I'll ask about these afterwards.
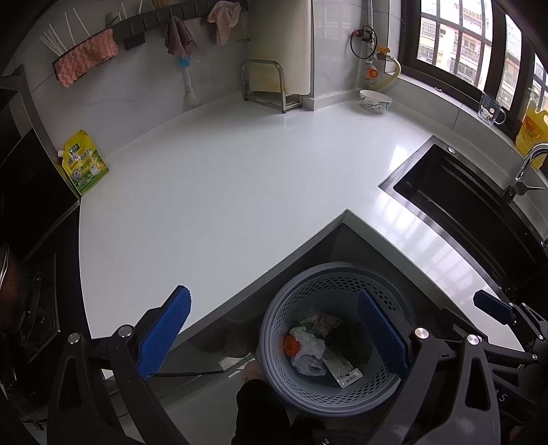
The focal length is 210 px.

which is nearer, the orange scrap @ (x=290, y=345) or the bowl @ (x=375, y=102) orange scrap
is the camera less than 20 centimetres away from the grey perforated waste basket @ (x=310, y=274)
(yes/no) No
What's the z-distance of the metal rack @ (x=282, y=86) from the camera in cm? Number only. 49.4
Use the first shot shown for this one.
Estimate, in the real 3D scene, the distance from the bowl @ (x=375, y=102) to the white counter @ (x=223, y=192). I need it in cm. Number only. 55.9
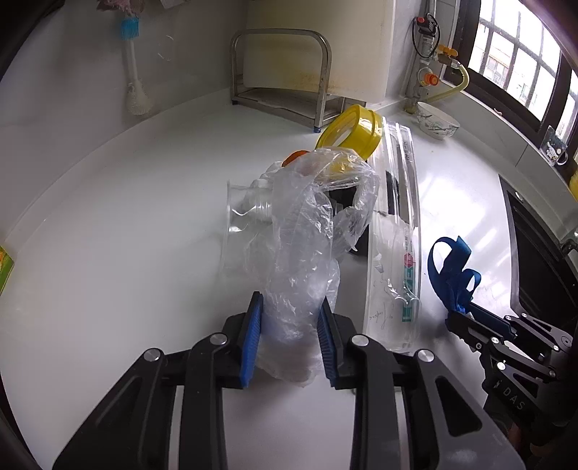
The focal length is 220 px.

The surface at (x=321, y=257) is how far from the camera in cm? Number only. 10.6
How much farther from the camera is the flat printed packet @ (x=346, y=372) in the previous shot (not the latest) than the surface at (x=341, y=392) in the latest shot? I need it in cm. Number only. 23.5
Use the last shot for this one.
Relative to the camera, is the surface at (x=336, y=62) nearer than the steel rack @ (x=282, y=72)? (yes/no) Yes
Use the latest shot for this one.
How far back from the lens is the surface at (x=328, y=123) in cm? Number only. 33.6
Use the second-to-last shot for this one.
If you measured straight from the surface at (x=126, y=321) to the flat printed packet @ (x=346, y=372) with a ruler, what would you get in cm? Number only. 43.2
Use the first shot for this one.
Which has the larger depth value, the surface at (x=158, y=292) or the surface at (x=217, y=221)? surface at (x=217, y=221)
